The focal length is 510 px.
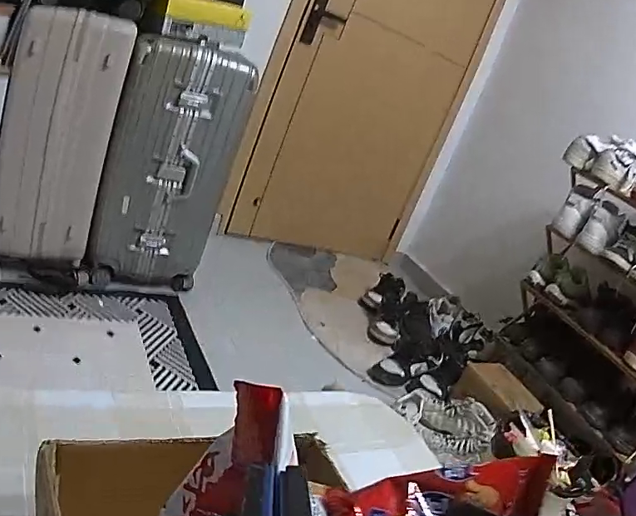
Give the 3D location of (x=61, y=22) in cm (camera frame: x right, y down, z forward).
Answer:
(-73.3, -74.0, 128.2)

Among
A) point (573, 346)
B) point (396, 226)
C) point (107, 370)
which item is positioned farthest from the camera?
point (396, 226)

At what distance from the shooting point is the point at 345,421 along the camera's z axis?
0.724m

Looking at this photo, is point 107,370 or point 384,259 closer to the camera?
point 107,370

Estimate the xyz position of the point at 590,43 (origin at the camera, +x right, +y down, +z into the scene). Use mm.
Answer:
(1517, -1260, 2413)

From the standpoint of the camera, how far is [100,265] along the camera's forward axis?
5.785 feet

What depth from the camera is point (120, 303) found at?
1.782 meters

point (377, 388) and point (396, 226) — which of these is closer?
point (377, 388)

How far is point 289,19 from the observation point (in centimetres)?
226.7

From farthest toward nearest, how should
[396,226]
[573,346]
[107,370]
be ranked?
[396,226], [573,346], [107,370]

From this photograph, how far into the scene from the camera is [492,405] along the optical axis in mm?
1845

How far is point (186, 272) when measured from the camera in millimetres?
1959

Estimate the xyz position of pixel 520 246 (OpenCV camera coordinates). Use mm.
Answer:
(1080, -92, 2617)

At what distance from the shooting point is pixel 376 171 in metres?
2.941

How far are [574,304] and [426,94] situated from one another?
1.472 m

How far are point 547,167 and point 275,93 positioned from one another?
1.456 m

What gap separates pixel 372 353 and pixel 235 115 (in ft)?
3.713

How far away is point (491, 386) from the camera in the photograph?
1.899 metres

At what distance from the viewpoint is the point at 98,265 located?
1.763 m

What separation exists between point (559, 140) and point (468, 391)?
1.482 m

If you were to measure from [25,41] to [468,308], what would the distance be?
8.155 feet

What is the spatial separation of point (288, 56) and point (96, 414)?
2.181 metres

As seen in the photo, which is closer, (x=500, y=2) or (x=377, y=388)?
(x=377, y=388)
